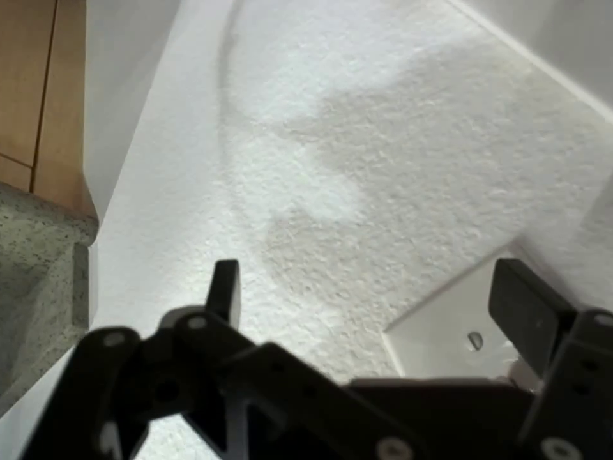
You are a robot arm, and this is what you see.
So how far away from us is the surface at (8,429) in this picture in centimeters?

46.7 cm

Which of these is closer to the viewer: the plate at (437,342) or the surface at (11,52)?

the plate at (437,342)

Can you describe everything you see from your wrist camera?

My black gripper is open along the bottom of the view, in front of a white textured wall with soft shadows on it. A white plate with a screw sits on the wall at the lower right, partly hidden by the gripper. At the left edge there is a speckled grey stone-like surface, with brown wood-like panels above it.

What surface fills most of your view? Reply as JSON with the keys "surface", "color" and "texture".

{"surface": "wall", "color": "white", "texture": "bumpy"}

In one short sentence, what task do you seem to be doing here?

My open gripper is close to a white plate on the wall, perhaps to operate a switch, but the exact task isn't clear.

